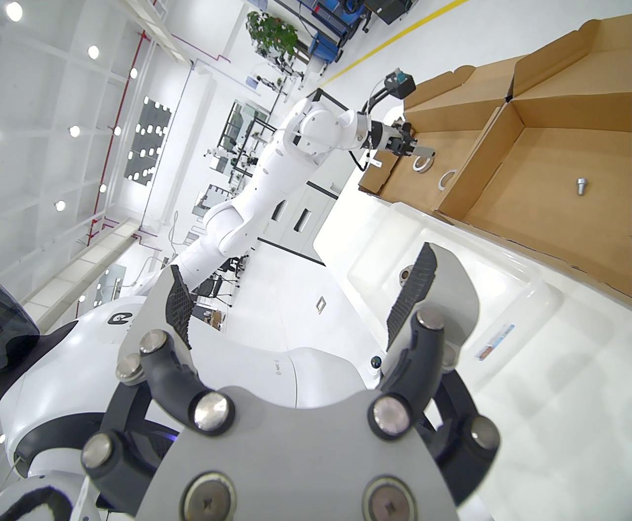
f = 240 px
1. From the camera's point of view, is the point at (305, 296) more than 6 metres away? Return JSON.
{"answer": false}
